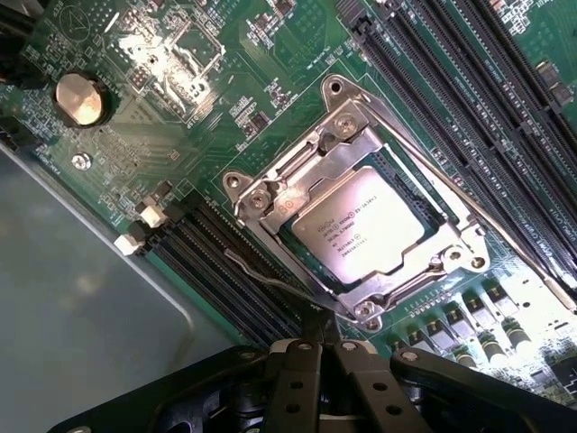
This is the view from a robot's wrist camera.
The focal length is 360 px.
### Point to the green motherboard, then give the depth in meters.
180,55, 0.134 m

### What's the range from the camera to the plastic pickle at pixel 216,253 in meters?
Plastic pickle not visible

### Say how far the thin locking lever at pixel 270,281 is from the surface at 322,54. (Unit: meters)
0.099

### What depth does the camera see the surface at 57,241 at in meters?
0.149

